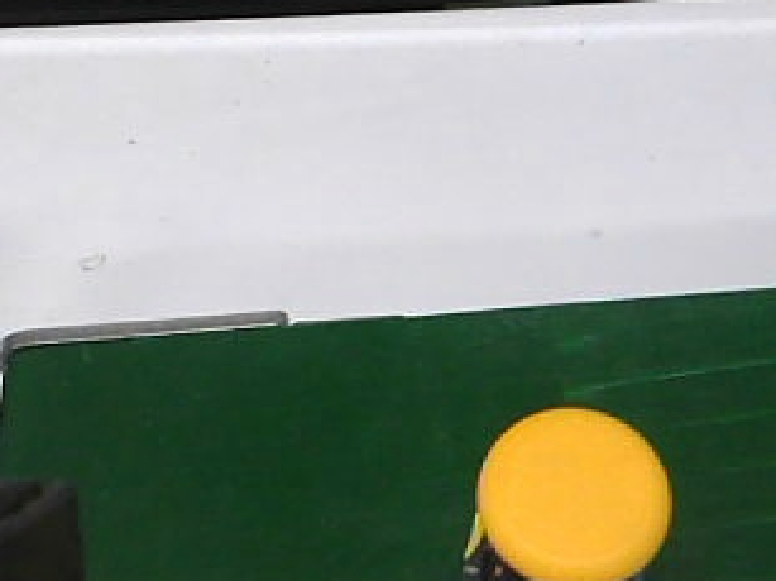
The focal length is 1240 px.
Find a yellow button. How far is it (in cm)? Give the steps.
Location: (575, 501)
Edge pixels: (478, 498), (671, 498)
Size in pixels = 671 - 478 = 193 px
Physical size ≈ 4.0 cm
Distance = focal length × physical size / size in pixels = 1240 × 4.0 / 193 = 25.7 cm
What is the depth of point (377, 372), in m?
0.341
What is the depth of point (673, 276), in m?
0.443
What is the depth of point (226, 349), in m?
0.343
